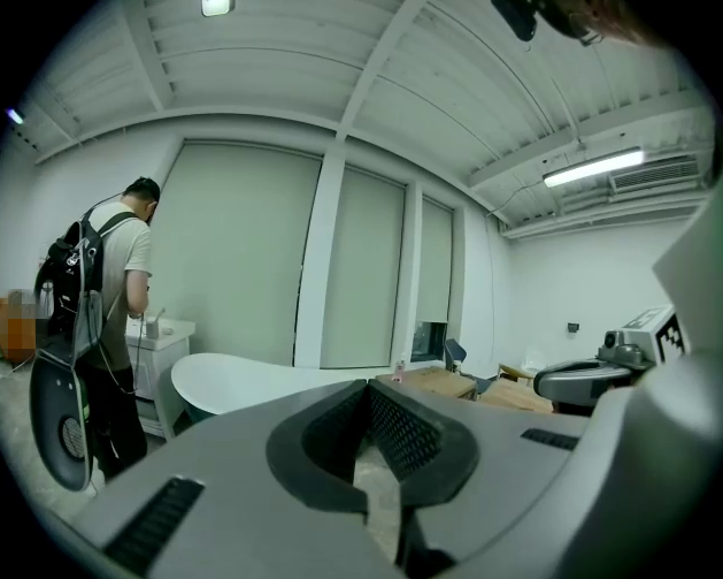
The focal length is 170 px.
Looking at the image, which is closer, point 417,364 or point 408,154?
point 408,154

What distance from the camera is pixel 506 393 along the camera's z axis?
2.783 feet

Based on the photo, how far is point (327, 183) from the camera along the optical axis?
4.997ft

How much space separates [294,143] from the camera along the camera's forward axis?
147.1 centimetres

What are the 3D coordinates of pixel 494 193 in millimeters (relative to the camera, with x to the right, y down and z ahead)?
(2005, -1452, 2043)

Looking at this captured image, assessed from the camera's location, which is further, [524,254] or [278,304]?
[524,254]

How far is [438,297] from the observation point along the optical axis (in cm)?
221.0

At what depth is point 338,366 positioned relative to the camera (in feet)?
5.538

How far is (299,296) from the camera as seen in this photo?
4.800 feet

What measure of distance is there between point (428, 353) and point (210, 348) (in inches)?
102.07

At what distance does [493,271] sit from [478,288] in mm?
543

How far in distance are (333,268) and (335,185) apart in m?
0.823

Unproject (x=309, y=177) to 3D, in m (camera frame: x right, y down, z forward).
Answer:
(-0.550, -1.185, 1.625)

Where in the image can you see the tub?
(253, 380)

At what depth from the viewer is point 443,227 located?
2.269 m

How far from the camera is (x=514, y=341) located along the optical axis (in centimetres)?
245.7

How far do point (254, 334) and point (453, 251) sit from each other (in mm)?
2631

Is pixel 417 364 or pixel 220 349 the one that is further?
pixel 417 364
